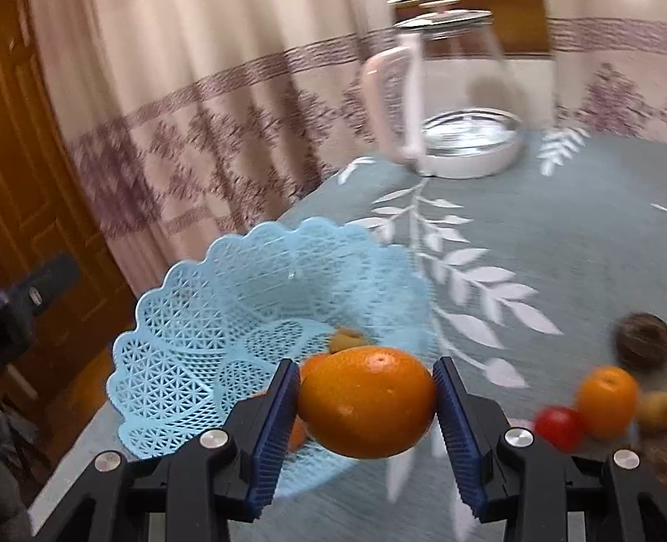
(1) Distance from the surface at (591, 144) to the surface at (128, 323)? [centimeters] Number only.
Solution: 196.7
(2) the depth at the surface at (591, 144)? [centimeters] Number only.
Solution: 37.5
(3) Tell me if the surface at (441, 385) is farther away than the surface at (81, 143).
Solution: no
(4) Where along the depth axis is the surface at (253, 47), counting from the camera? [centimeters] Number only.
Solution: 62.8
